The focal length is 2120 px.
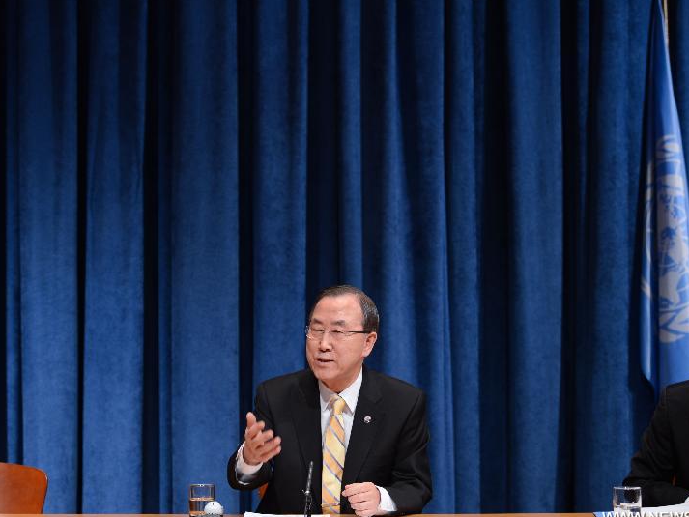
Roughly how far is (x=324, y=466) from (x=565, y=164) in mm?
3488

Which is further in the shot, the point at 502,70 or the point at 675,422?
the point at 502,70

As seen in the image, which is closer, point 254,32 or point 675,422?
point 675,422

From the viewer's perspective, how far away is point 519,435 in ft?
30.2

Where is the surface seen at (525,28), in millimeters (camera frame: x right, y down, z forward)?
(800, -1019, 9399)

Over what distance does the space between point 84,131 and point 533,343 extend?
2212mm

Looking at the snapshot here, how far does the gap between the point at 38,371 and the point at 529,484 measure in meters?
2.17

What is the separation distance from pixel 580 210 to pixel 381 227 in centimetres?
92

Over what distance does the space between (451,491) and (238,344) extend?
111cm

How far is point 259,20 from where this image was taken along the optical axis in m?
9.28

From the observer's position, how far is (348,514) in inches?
240

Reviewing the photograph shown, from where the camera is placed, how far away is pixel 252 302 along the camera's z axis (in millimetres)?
9480

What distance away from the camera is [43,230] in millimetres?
9092

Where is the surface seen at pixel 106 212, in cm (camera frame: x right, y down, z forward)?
(-103, -20, 914)

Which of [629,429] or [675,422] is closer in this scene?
[675,422]

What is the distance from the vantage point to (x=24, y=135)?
9137 millimetres

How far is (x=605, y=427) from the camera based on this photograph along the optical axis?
912cm

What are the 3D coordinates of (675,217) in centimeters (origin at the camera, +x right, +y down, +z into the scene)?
(142, -17, 908)

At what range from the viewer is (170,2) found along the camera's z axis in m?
9.50

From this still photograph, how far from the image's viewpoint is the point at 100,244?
29.9 feet

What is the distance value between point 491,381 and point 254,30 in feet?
6.24
